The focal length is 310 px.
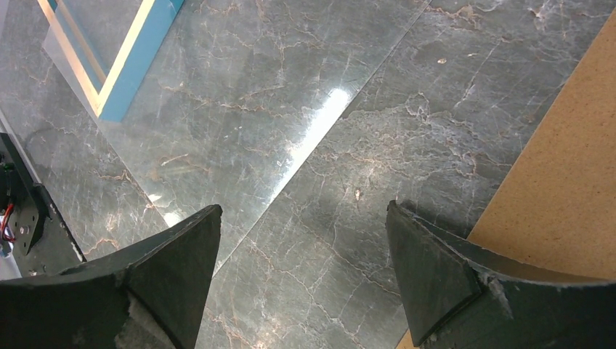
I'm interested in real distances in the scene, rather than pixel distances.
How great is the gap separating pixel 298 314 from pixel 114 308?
0.428 feet

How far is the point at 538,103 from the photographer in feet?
0.406

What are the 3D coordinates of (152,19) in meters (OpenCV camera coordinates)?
(-0.120, -0.122, 0.244)

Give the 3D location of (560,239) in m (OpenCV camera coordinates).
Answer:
(0.094, 0.024, 0.115)

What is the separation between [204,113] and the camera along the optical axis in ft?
0.750

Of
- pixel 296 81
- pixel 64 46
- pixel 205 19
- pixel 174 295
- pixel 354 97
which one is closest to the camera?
pixel 174 295

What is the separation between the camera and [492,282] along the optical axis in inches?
2.53

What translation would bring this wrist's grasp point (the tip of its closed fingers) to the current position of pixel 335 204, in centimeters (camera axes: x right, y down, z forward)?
(1.7, -0.1, 2.0)

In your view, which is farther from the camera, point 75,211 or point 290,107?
point 75,211

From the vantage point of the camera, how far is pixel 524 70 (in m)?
0.126

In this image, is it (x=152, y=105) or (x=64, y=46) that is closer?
(x=152, y=105)

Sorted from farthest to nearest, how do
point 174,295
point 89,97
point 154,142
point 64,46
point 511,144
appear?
point 64,46
point 89,97
point 154,142
point 511,144
point 174,295

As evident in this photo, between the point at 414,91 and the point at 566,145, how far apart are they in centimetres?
6.3

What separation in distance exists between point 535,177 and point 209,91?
0.659ft

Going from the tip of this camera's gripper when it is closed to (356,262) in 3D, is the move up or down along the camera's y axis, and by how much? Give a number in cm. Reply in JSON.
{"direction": "down", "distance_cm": 2.8}

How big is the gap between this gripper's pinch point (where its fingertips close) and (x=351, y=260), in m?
0.040

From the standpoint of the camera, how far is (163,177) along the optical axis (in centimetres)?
25.3

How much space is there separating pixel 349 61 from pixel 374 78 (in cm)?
1.8

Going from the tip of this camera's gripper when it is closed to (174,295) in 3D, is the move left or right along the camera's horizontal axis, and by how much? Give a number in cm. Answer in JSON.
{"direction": "left", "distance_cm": 3.8}

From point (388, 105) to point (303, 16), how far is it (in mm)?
78

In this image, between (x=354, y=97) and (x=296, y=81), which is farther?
(x=296, y=81)

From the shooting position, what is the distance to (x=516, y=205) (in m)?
0.122

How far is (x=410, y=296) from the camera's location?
115 mm

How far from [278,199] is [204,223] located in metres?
0.072

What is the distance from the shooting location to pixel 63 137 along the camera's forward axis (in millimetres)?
357

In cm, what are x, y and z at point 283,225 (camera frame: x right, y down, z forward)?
(-1.4, 3.0, 18.8)

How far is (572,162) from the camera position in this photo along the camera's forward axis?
0.114m
